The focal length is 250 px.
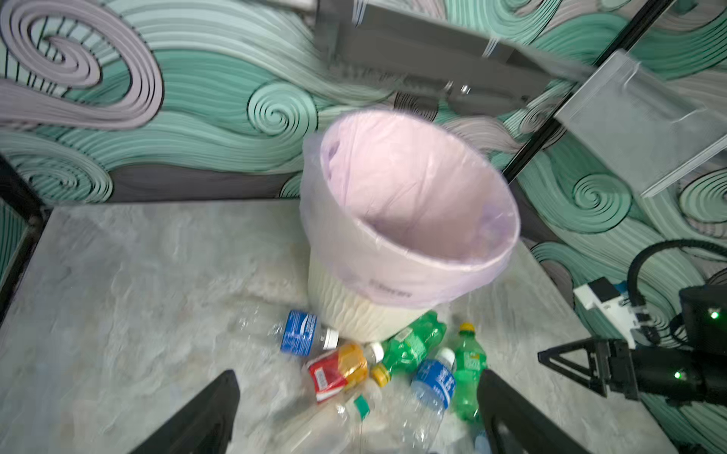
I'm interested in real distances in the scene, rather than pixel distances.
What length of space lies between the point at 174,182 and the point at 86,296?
0.24 m

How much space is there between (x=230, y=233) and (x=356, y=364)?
35.6 centimetres

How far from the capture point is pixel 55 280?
16.02 inches

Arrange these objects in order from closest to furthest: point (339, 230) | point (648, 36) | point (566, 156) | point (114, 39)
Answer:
point (339, 230), point (114, 39), point (648, 36), point (566, 156)

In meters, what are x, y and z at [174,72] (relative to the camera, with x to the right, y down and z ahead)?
(-0.292, -0.240, 0.405)

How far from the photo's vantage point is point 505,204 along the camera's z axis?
33.5 cm

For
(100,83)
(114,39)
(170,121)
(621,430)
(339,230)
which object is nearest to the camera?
(339,230)

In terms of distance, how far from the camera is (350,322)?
39.6 cm

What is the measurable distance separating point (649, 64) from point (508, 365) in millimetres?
695

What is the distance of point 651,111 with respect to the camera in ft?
1.71

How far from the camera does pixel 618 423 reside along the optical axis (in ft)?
1.71

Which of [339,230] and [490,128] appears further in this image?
[490,128]

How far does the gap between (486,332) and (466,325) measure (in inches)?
3.51

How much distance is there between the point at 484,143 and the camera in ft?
2.47

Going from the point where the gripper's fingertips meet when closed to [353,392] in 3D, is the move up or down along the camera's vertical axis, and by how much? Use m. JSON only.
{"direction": "down", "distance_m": 0.178}

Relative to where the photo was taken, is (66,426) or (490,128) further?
(490,128)

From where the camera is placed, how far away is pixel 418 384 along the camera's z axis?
422mm

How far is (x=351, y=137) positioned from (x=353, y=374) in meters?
0.34

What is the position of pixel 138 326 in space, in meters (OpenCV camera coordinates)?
(-0.347, 0.137, 0.401)

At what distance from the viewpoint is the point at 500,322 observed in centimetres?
59.4

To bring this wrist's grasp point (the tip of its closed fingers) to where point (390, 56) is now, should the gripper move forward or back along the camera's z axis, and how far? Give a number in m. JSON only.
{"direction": "forward", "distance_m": 0.233}

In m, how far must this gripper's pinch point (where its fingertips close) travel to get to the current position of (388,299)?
0.21

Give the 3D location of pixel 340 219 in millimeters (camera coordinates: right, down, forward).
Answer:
(-18, -13, 253)

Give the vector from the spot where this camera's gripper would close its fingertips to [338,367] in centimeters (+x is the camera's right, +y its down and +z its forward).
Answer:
(-3.0, 14.1, 29.6)

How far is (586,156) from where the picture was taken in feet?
2.23

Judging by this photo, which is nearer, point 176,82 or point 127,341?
point 127,341

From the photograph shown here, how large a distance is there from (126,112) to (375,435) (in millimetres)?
639
